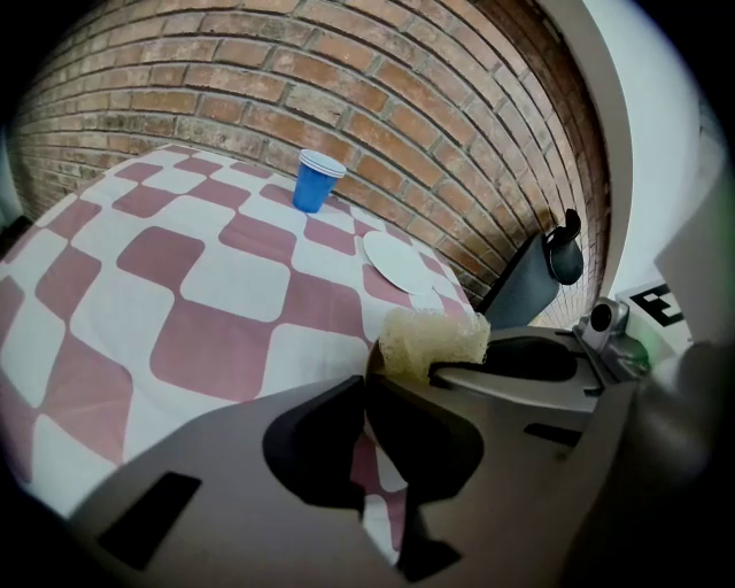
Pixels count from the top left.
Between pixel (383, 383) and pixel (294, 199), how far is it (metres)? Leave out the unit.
0.293
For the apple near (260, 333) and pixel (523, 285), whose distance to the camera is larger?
no apple visible
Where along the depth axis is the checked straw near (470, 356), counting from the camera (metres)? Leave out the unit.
not visible
